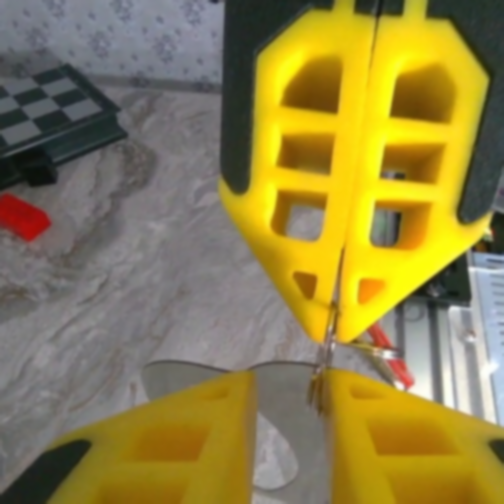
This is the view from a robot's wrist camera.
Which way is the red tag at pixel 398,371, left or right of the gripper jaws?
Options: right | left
right
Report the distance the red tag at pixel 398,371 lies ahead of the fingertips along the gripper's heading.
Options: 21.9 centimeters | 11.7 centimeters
21.9 centimeters
